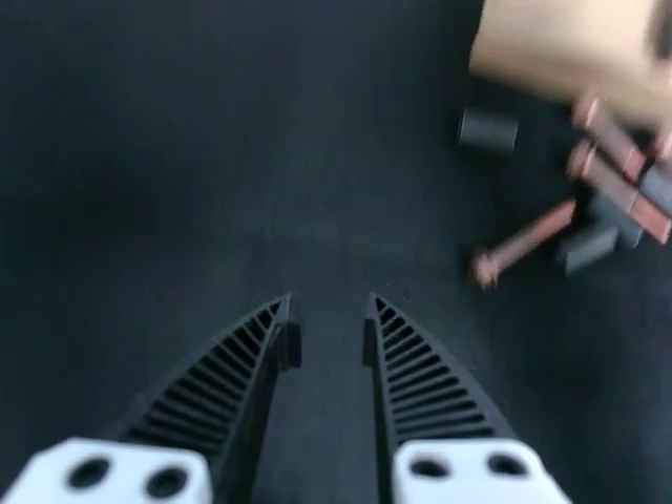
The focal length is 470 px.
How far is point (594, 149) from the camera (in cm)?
29.6
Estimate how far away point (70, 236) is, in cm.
30.6
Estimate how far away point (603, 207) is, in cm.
28.1
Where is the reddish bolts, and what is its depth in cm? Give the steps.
Location: (525, 239)
Edges: (471, 276), (572, 216)
Apparent span = √((572 - 471)² + (276 - 216)²) = 117 px
Physical span ≈ 7.3 cm
Distance from the camera = focal length × physical span / apparent span = 470 × 7.3 / 117 = 29.3 cm
